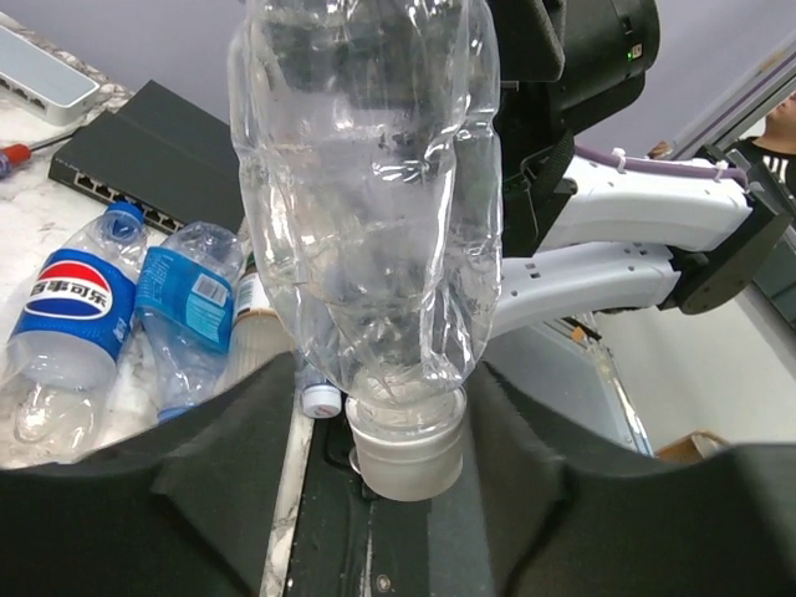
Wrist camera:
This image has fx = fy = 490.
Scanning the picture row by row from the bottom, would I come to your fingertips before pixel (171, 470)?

No.

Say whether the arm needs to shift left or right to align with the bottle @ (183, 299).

Pretty sure it's left.

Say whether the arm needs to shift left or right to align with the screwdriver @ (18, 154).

Pretty sure it's left.

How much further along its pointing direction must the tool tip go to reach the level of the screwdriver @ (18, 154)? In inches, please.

10.3 in more.

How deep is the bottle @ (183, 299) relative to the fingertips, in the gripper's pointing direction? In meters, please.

Looks like 0.168 m.

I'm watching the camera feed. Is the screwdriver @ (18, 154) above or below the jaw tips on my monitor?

In the photo, the screwdriver @ (18, 154) is above the jaw tips.

